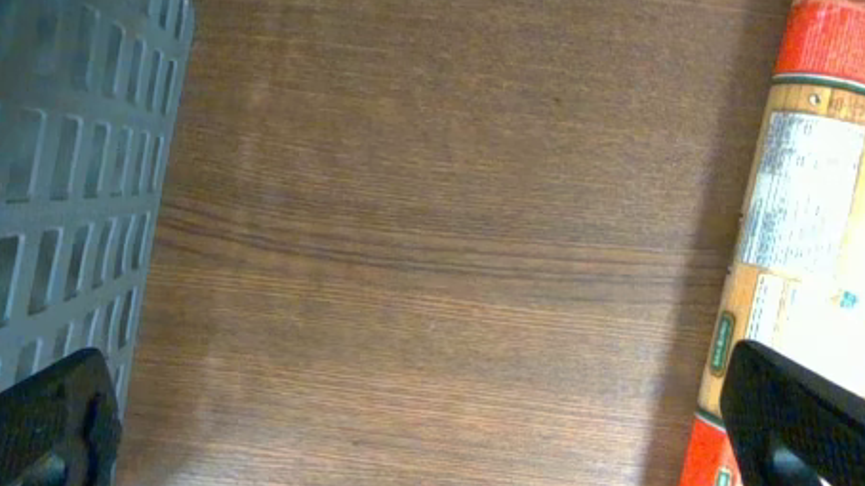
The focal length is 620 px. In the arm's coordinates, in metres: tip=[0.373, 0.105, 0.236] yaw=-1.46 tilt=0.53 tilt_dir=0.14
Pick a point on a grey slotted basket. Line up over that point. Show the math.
Grey slotted basket: pixel (4, 8)
Going straight down, the gripper lands at: (428, 255)
Error right in the picture ≈ -0.123 m
Error up in the picture ≈ 0.082 m
Picture right, in the arm's axes = (cos(yaw), sin(yaw)) = (cos(-1.46), sin(-1.46)) = (0.111, -0.994)
Picture up, in the arm's axes = (-sin(yaw), cos(yaw)) = (0.994, 0.111)
Move = error right * picture right + error up * picture up = -0.123 * (0.111, -0.994) + 0.082 * (0.994, 0.111) = (0.068, 0.131) m
Target = tip + move = (0.373, 0.105) + (0.068, 0.131) = (0.441, 0.236) m
Length of the move = sqrt(0.068^2 + 0.131^2) = 0.148 m
Already lined up (within 0.02 m)? 0.148 >= 0.02, so no
